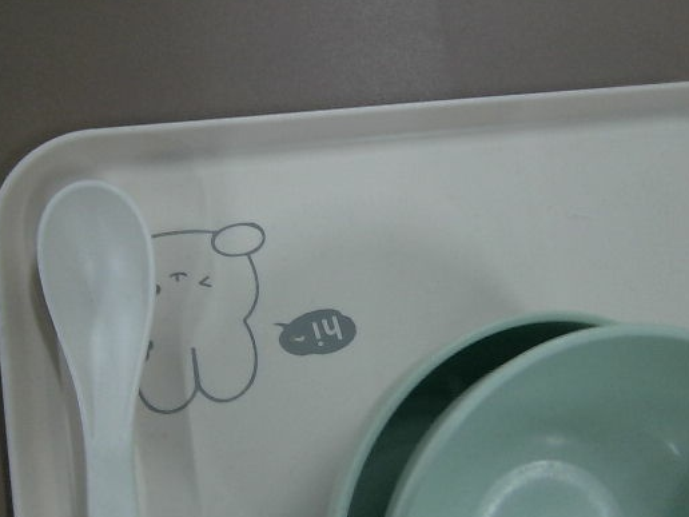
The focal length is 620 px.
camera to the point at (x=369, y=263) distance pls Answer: About 23.4 cm from the camera.
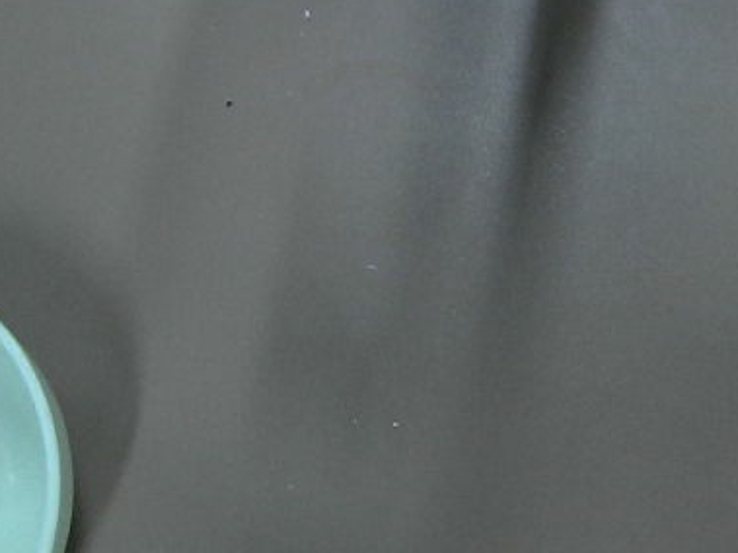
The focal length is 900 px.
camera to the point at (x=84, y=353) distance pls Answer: About 30.7 cm from the camera.
